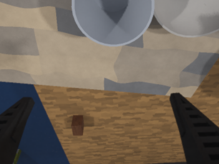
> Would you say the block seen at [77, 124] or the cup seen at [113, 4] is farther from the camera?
block
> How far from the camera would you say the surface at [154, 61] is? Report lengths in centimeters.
33.1
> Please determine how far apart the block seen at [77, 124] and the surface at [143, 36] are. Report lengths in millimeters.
274
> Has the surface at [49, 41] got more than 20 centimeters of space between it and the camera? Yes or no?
Yes.
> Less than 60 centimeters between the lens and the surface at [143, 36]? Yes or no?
Yes.
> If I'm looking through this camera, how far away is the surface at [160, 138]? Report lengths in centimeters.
55.5
